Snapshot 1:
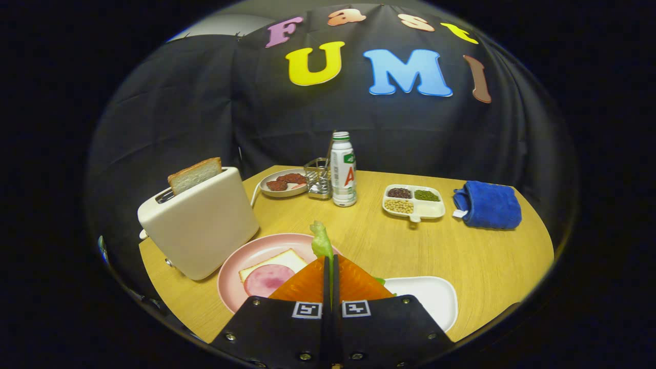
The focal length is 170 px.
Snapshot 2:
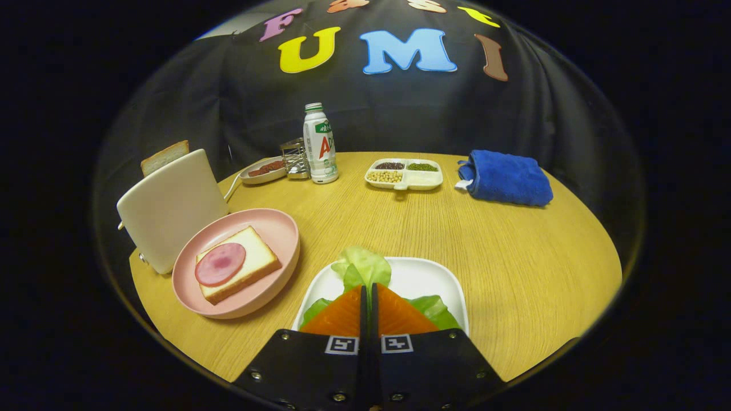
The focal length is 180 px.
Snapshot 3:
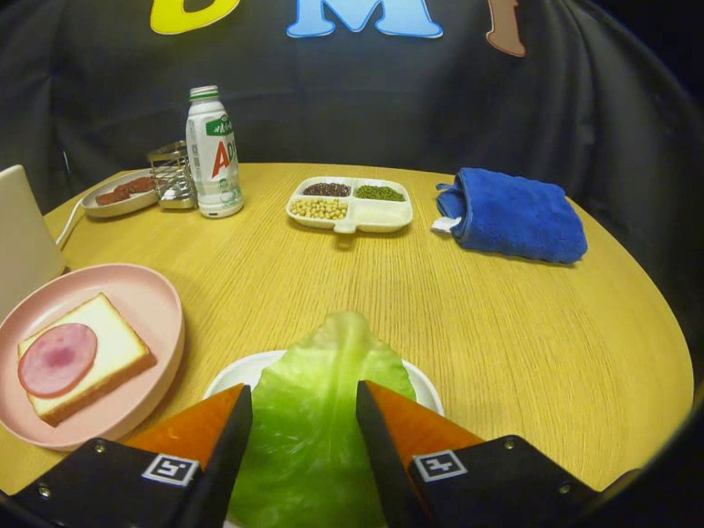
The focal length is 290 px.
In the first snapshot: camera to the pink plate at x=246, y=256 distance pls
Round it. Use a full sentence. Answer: In camera coordinates, the pink plate at x=246, y=256 has a depth of 10 inches.
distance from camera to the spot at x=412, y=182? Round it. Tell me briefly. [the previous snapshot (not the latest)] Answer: The spot at x=412, y=182 sits 14 inches from the camera.
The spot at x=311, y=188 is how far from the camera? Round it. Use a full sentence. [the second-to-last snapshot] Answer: The spot at x=311, y=188 lies at roughly 16 inches from the camera.
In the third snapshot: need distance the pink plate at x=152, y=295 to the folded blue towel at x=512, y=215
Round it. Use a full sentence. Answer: distance from the pink plate at x=152, y=295 to the folded blue towel at x=512, y=215 is roughly 16 inches
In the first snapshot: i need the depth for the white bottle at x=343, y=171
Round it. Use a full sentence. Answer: Along the camera's viewing axis, the white bottle at x=343, y=171 is 15 inches out.
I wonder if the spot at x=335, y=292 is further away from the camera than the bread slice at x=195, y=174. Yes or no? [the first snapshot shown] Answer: no
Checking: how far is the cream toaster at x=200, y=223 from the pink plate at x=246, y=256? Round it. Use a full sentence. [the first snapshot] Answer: The distance of the cream toaster at x=200, y=223 from the pink plate at x=246, y=256 is about 4 inches.
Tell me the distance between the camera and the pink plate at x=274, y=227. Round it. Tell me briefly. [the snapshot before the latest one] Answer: The pink plate at x=274, y=227 sits 10 inches from the camera.
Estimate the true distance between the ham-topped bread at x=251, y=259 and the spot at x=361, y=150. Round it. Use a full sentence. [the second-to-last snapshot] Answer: The real-world distance between the ham-topped bread at x=251, y=259 and the spot at x=361, y=150 is approximately 24 inches.
